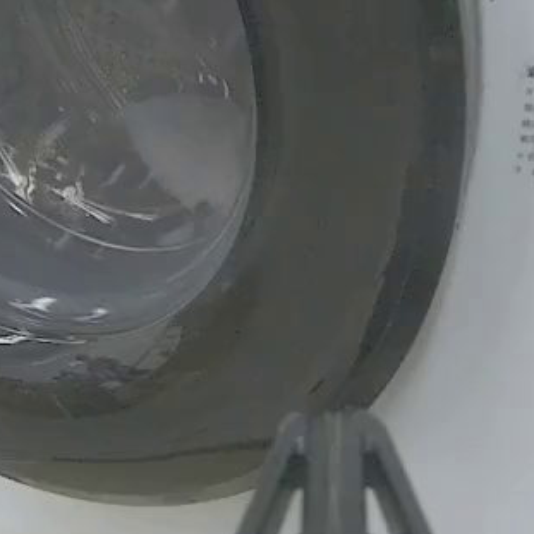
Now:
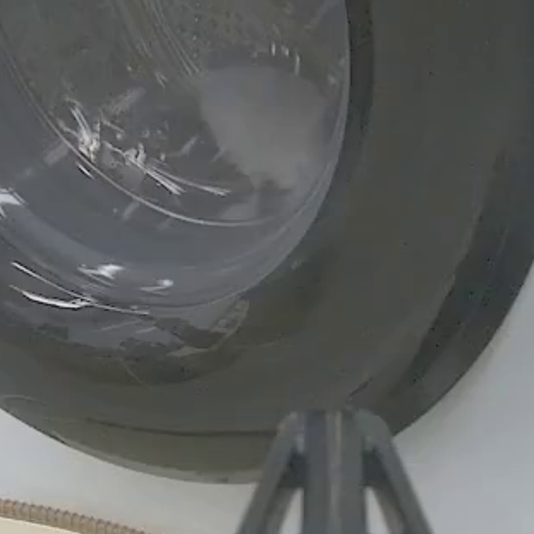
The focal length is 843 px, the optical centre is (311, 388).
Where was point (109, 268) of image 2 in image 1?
[42, 301]
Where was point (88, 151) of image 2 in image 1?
[23, 193]
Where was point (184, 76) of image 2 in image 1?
[101, 106]
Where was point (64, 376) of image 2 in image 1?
[12, 415]
